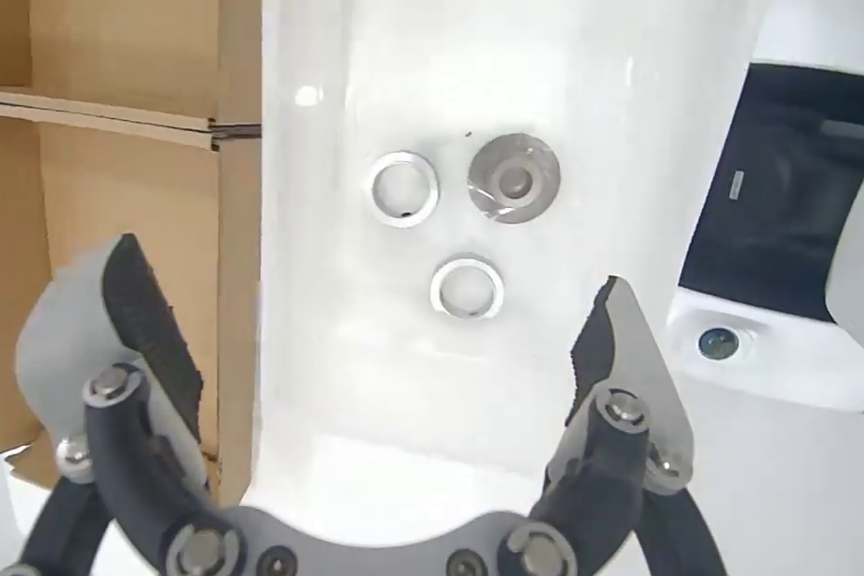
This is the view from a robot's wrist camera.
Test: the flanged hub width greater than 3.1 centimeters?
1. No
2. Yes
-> 2
